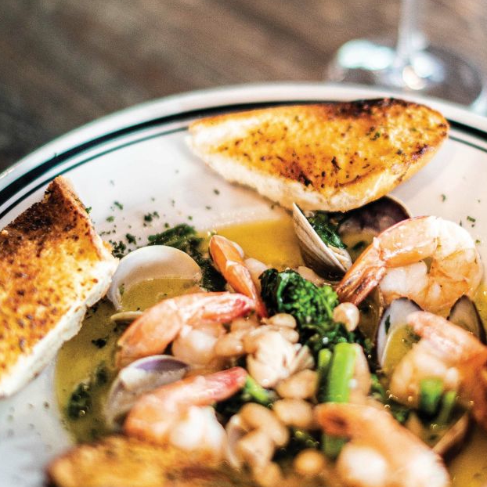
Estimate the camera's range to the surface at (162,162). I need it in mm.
approx. 574 millimeters
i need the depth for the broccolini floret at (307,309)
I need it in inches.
approx. 20.1 inches
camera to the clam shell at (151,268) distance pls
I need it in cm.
approx. 54.4 centimeters
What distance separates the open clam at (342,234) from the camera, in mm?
approx. 566 millimeters
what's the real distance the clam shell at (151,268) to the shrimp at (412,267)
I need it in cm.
approx. 10.1 centimeters
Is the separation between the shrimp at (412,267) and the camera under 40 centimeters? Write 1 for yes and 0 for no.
0
